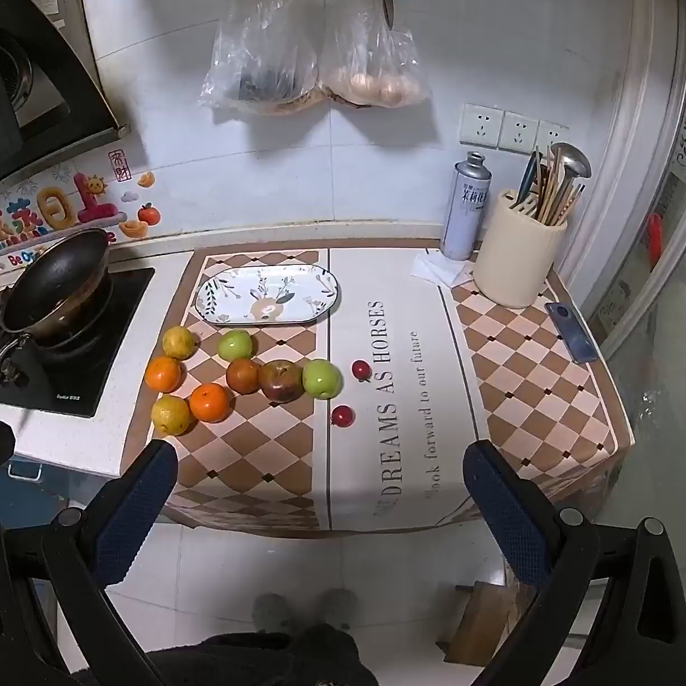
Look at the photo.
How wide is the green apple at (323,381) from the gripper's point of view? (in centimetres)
5.7 centimeters.
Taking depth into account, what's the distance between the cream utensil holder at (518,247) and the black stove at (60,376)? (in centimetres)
92.8 centimeters.
